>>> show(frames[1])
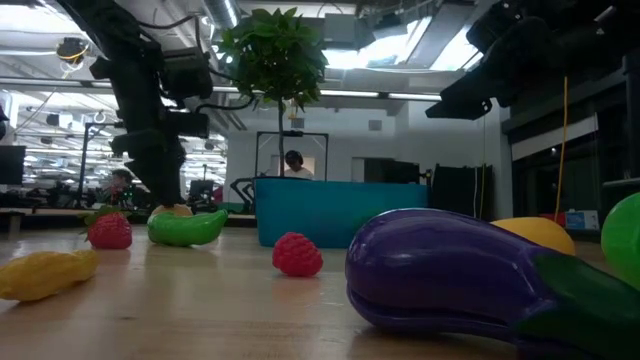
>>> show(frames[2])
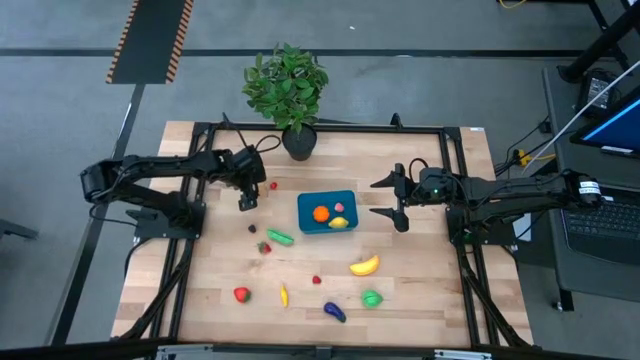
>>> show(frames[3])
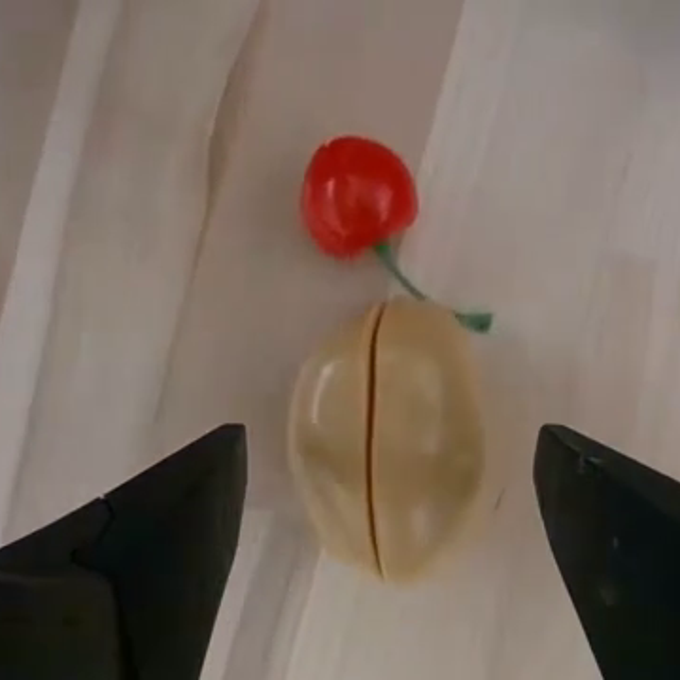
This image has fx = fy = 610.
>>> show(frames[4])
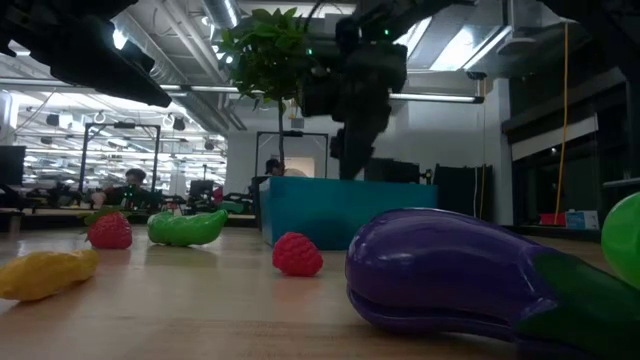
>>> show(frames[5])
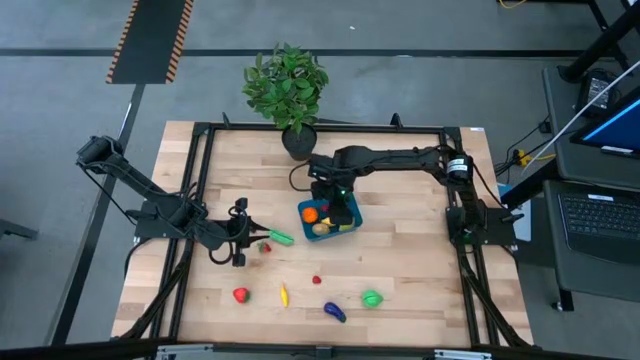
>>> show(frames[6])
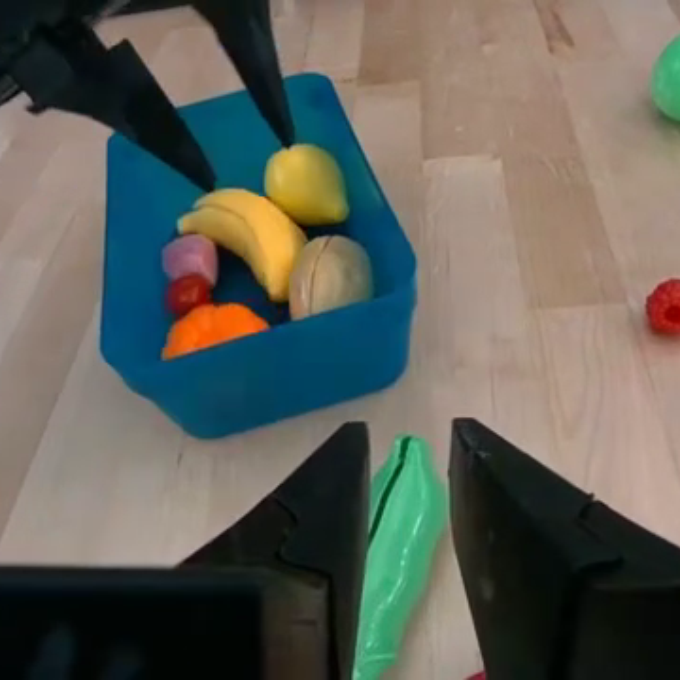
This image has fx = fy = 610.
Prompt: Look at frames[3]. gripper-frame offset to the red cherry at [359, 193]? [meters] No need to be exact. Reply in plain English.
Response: To get to the red cherry at [359, 193]: 0.01 m left, 0.04 m up and 0.03 m forward.

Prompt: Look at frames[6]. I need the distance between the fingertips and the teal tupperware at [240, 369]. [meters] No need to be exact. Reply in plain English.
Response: The fingertips are 0.14 m from the teal tupperware at [240, 369].

